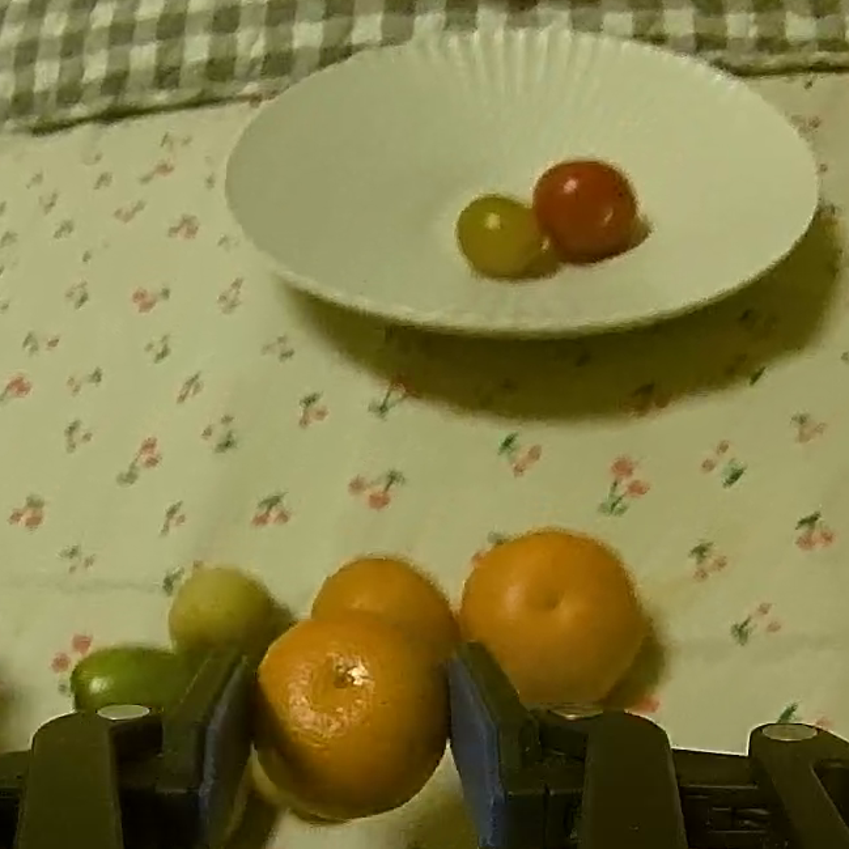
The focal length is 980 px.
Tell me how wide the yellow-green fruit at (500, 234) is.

2.7 cm

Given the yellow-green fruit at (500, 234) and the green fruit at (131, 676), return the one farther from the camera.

the yellow-green fruit

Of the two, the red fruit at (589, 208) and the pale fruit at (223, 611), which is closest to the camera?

the pale fruit

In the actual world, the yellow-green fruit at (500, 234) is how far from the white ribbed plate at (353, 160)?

8.1 cm

